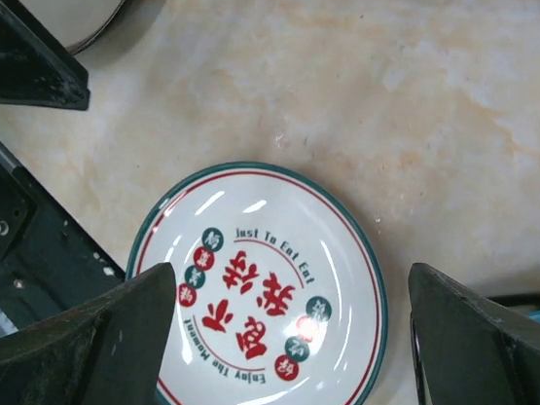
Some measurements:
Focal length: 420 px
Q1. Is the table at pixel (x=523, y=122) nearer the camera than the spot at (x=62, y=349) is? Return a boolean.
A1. false

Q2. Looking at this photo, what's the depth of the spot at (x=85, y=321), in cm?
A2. 9 cm

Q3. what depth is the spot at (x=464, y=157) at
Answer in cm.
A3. 25 cm

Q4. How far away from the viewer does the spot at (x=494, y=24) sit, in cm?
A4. 25 cm

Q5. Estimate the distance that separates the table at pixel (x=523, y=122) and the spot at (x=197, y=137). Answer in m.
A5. 0.23 m

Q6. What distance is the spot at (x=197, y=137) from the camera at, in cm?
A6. 33 cm

